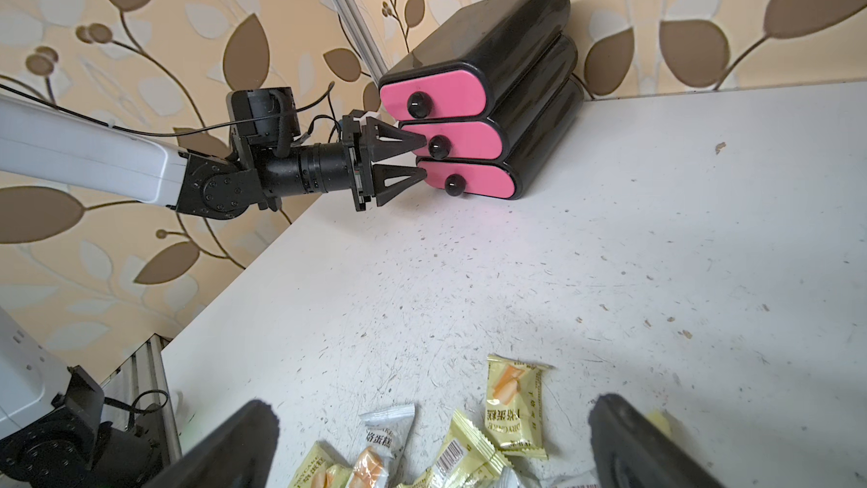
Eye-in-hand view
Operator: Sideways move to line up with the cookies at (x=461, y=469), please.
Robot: About 2.5 cm to the right.
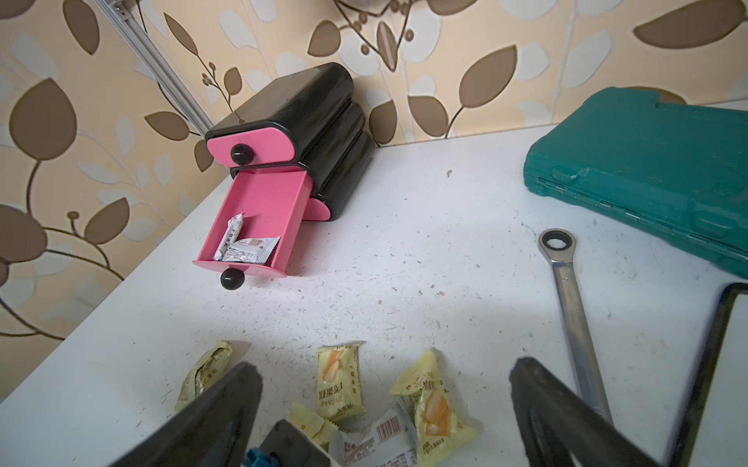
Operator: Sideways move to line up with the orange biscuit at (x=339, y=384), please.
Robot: About 4.1 cm to the left.
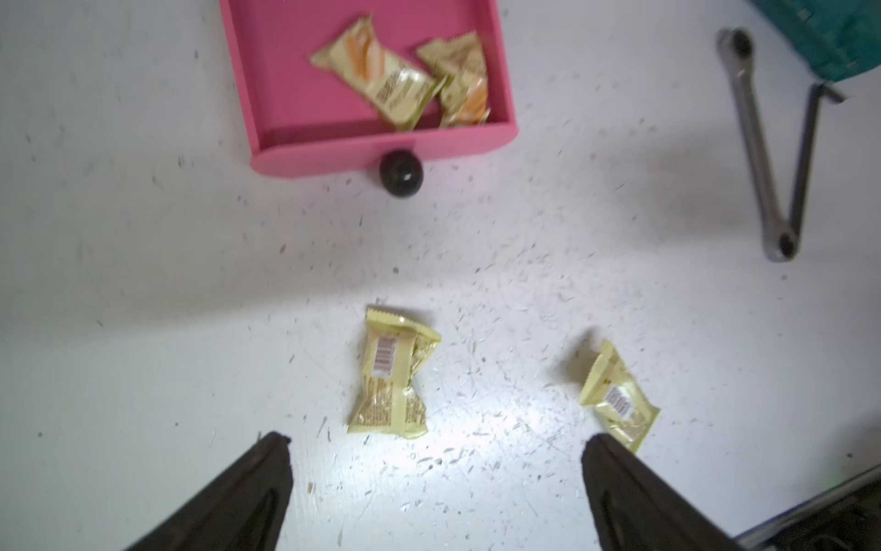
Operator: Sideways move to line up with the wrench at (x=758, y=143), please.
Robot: About 33.3 cm to the right.
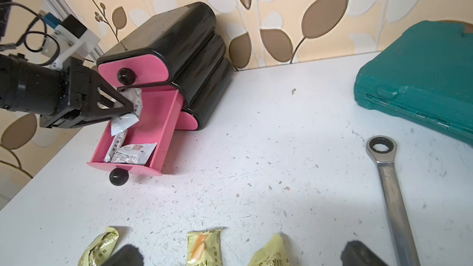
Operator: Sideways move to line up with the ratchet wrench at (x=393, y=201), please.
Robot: About 18.6 cm to the right.
